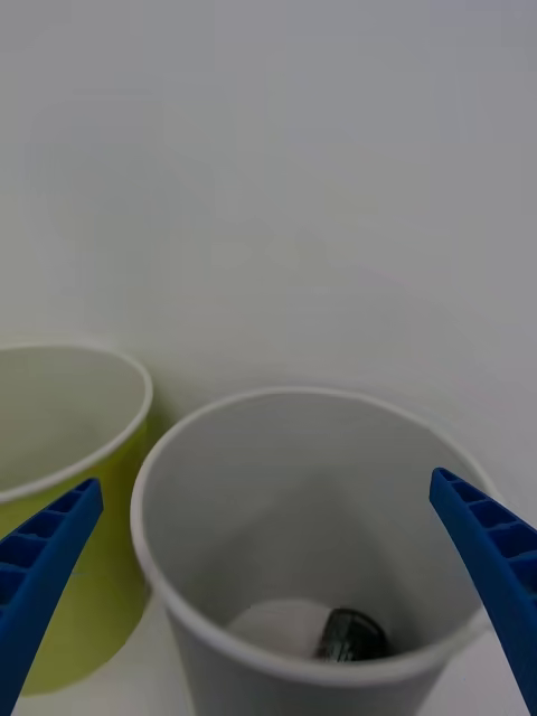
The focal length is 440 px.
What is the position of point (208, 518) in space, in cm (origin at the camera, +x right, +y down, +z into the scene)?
(-4.3, 12.2, 33.9)

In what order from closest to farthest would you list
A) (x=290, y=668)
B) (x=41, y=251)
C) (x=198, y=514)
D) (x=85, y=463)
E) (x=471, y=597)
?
(x=290, y=668) < (x=471, y=597) < (x=85, y=463) < (x=198, y=514) < (x=41, y=251)

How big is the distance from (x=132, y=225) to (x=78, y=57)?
119 mm

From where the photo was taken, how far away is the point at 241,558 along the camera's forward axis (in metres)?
0.383

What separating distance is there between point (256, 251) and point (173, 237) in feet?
0.219

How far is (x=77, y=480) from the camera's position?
25.9 cm

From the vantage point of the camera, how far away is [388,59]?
10.37 inches

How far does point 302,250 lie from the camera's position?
0.314m

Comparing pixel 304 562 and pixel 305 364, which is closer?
pixel 305 364

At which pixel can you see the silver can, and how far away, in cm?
(350, 636), 35.0 cm

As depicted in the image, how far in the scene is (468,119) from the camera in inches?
10.23

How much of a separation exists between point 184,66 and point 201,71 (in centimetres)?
1.3

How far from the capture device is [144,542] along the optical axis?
0.710 feet

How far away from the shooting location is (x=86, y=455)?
0.432 metres

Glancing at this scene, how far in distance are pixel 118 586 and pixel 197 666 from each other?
0.500ft

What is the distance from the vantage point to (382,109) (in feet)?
0.894

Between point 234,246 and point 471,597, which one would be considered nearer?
point 471,597

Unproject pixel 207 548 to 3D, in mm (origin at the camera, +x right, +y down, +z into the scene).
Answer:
(-45, 149, 349)
